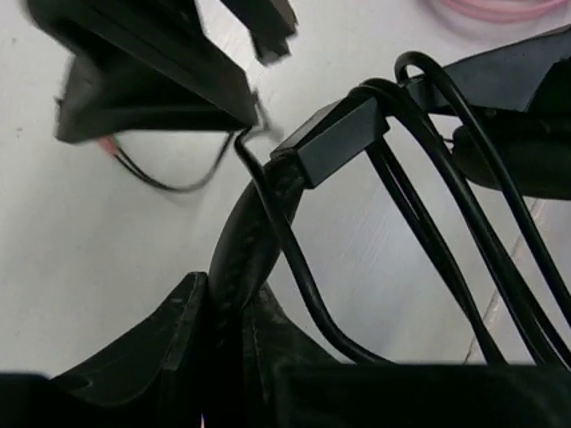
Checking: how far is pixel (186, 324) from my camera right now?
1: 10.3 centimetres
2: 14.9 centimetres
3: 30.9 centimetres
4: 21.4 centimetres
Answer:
1
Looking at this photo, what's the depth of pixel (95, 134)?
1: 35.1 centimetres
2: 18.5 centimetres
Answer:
2
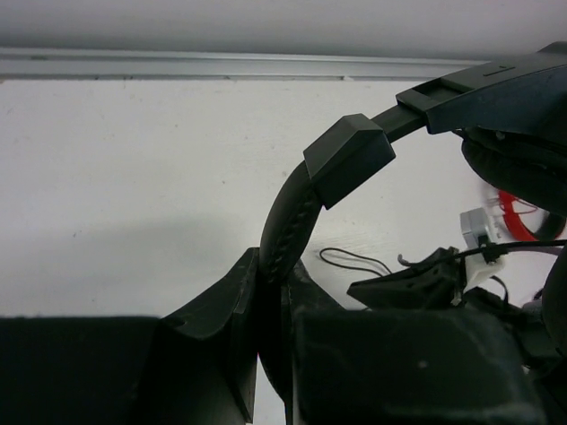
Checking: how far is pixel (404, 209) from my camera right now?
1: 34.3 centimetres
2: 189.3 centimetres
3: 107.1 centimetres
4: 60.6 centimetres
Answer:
4
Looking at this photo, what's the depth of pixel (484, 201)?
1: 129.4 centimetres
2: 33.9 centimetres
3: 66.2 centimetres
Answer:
3
